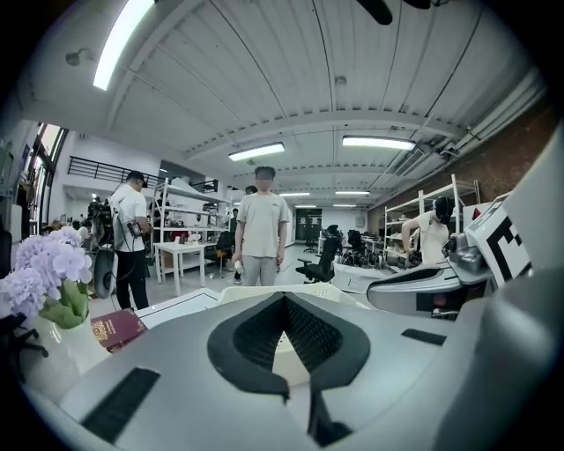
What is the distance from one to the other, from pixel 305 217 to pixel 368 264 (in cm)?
297.3

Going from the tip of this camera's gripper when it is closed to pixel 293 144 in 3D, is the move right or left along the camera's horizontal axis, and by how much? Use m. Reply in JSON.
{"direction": "right", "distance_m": 0.238}

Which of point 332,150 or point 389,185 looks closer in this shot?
point 332,150

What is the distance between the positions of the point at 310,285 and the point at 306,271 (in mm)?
1684

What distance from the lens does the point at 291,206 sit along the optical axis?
554.7 cm

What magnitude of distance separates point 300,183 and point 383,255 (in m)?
3.765

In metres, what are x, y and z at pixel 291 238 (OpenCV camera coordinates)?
(0.386, 0.436, 5.544)

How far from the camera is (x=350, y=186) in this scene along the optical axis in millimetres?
4586

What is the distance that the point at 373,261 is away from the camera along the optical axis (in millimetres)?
3551

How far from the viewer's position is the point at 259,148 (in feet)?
7.017

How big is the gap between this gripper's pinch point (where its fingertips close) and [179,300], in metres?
0.619

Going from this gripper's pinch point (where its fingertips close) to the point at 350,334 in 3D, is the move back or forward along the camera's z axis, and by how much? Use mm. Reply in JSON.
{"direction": "back", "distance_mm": 62}

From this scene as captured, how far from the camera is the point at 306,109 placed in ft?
5.189

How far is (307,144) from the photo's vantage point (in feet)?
8.196

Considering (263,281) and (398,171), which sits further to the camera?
(398,171)

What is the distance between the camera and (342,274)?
220.8cm

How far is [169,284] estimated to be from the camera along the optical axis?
1.859m

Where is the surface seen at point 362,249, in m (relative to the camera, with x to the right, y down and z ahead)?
(3.293, 0.894, 4.944)

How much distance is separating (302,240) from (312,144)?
3777 mm

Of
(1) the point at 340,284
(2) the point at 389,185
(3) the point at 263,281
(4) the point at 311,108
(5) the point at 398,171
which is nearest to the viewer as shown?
(3) the point at 263,281

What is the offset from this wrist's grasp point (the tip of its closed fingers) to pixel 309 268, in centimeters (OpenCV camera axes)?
(43.5, 59.2, 194.9)

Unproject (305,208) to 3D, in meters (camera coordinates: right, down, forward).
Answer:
(0.969, -0.816, 5.458)

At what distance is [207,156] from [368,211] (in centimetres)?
614.0

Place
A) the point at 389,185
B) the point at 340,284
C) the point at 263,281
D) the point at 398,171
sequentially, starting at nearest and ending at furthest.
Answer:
1. the point at 263,281
2. the point at 340,284
3. the point at 398,171
4. the point at 389,185

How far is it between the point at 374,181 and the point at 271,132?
3.709 m

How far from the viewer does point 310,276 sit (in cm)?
202.0

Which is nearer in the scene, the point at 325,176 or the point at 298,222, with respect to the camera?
the point at 325,176
